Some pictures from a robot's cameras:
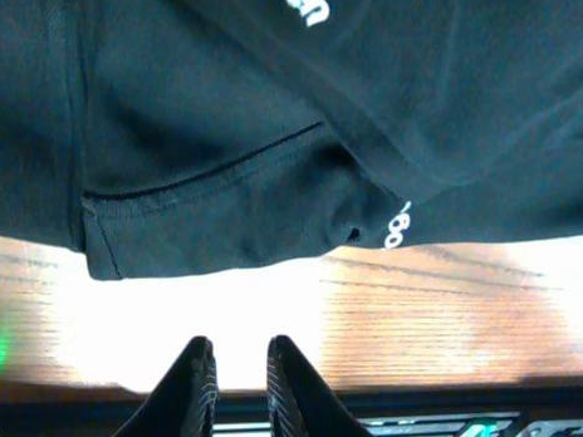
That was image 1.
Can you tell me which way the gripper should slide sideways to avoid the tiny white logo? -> left
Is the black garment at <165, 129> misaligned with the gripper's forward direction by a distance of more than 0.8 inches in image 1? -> yep
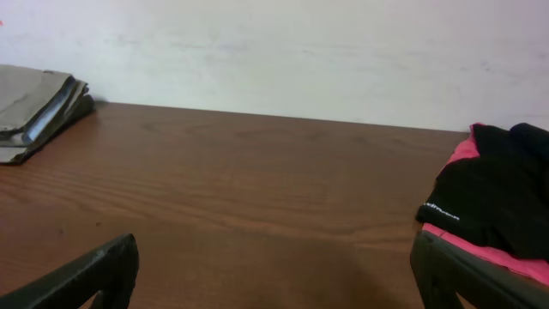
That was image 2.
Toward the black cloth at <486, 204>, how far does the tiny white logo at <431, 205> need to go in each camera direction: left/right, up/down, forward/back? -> right by 2.8 inches, up by 0.0 inches, back by 0.0 inches
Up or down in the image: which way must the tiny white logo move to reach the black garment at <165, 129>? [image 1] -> up
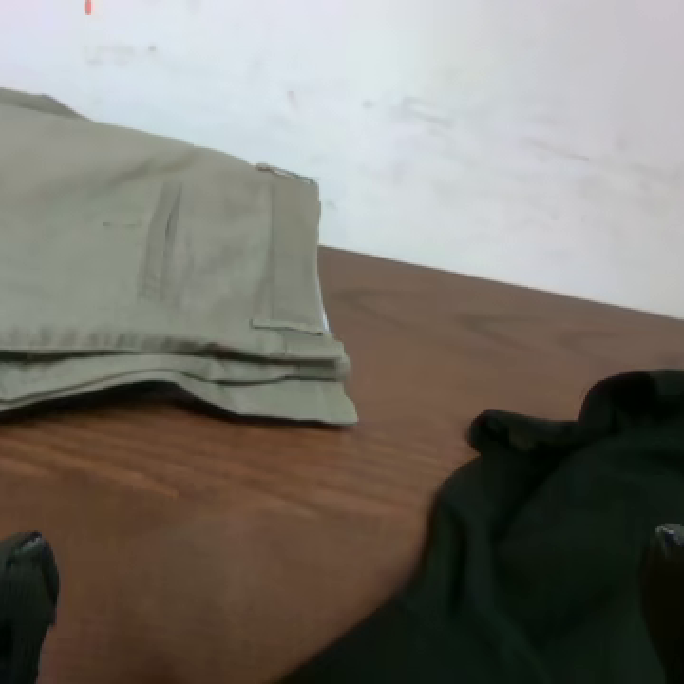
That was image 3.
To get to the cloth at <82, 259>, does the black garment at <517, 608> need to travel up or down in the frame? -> up
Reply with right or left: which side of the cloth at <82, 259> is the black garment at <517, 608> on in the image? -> right
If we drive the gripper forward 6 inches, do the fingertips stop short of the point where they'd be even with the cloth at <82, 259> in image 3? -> yep
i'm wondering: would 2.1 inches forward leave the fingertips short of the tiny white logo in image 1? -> yep
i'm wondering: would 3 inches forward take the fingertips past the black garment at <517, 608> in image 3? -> nope
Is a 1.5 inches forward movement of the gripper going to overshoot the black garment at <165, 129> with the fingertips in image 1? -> nope
